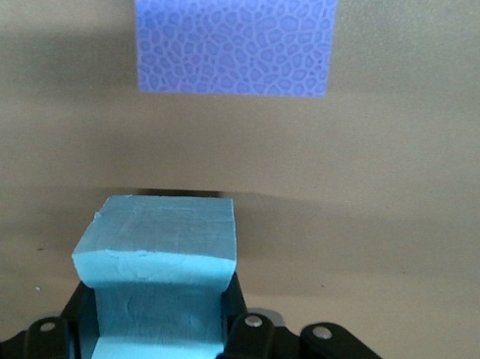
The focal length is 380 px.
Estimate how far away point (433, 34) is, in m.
0.164
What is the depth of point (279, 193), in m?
0.198
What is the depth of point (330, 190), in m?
0.194
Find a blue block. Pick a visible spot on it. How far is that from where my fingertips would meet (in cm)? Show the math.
Where the fingertips would meet: pixel (162, 307), depth ~ 16.4 cm
Blue block: pixel (236, 6), depth ~ 13.1 cm
Ahead = object depth - fingertip depth = 13.1 - 16.4 = -3.3 cm
Right of the fingertips ~ 2.8 cm
Down from the fingertips ~ -11.6 cm
Straight-line distance = sqrt(ahead**2 + right**2 + down**2) = sqrt((-3.3)**2 + 2.8**2 + (-11.6)**2) = 12.4 cm
